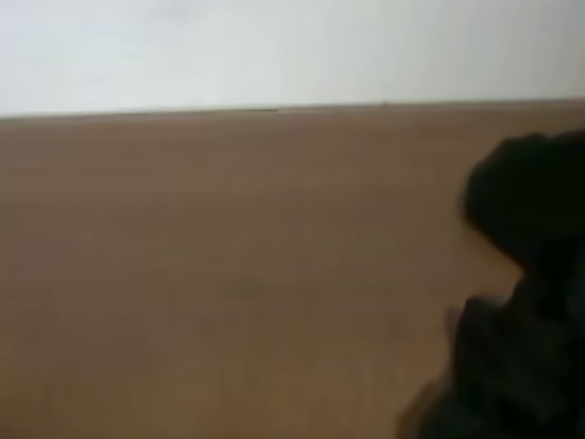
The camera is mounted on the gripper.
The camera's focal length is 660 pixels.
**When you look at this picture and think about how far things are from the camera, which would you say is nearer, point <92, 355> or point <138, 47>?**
point <92, 355>

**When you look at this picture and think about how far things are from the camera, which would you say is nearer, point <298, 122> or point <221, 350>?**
point <221, 350>

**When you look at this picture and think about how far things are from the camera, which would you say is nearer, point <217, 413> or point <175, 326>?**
point <217, 413>

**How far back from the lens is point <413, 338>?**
375 mm

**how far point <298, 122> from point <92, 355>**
315 mm

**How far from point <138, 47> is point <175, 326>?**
317 mm

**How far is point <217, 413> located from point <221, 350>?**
44 mm

